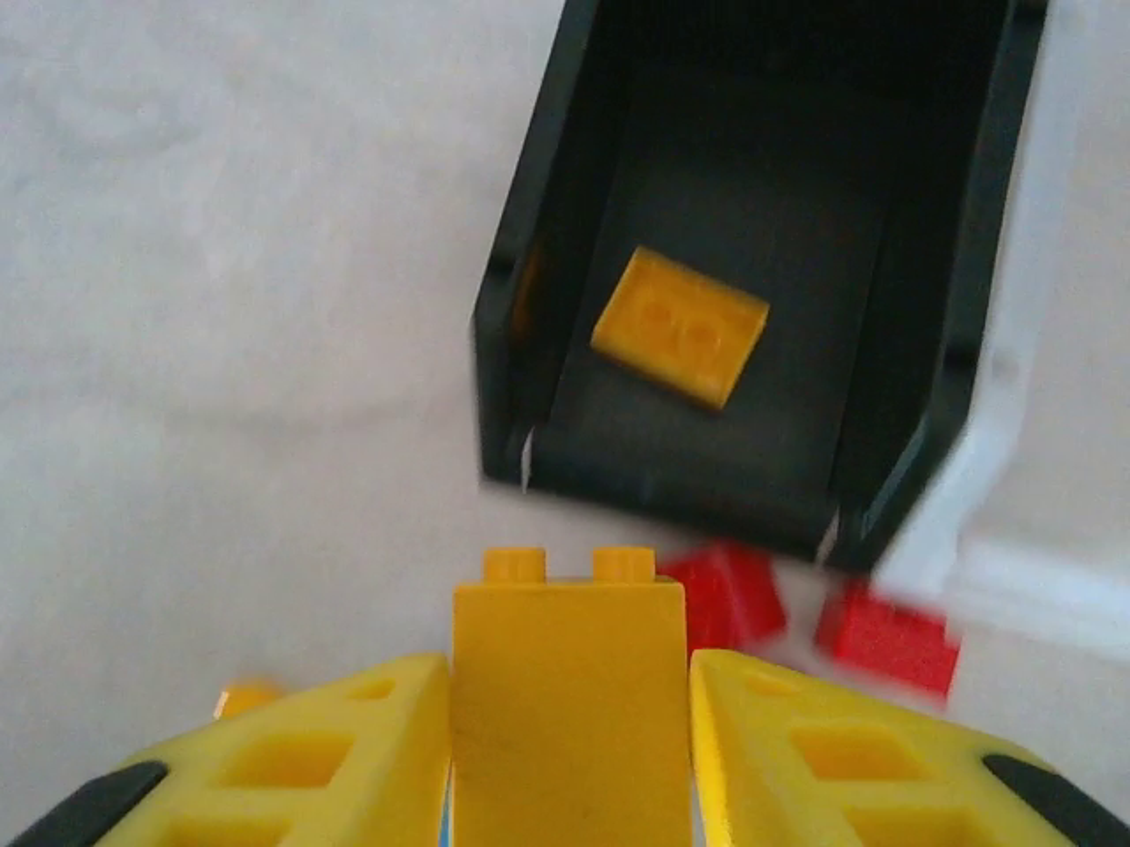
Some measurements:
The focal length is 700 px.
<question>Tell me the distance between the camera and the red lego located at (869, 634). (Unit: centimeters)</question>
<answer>19.5</answer>
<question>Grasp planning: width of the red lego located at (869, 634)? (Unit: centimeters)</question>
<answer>2.0</answer>
